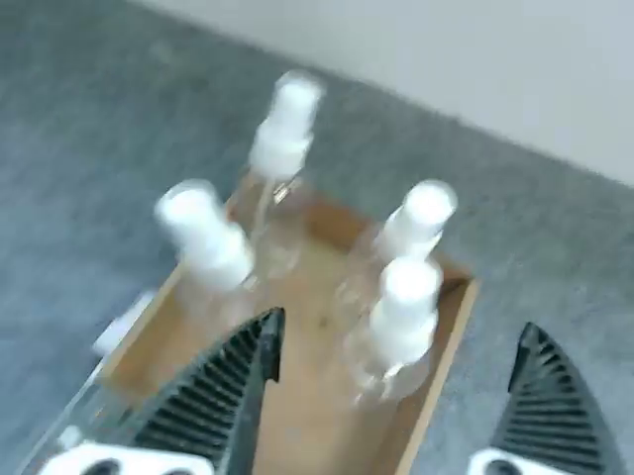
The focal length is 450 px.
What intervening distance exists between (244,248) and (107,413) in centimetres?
14.7

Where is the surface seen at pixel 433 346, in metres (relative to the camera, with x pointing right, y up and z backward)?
(0.061, -0.063, -0.258)

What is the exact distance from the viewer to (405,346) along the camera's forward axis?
6.44 inches

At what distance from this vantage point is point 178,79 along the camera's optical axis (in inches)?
13.81

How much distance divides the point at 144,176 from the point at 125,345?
0.13 meters

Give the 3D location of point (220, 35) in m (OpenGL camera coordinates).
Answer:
(-0.091, 0.171, -0.378)

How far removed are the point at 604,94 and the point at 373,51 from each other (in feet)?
0.55

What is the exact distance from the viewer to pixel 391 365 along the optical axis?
176mm

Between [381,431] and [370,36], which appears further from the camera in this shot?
[370,36]

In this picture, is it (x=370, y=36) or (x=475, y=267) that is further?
(x=370, y=36)

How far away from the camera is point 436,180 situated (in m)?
0.34

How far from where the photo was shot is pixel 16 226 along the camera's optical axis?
281 mm

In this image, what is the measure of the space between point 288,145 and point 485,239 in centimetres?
19.3

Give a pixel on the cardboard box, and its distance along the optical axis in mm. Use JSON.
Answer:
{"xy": [323, 297], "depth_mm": 286}

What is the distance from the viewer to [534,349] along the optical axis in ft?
0.34

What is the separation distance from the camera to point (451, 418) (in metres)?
0.27

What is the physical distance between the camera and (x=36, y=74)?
0.33 meters

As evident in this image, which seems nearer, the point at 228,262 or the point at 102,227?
the point at 228,262
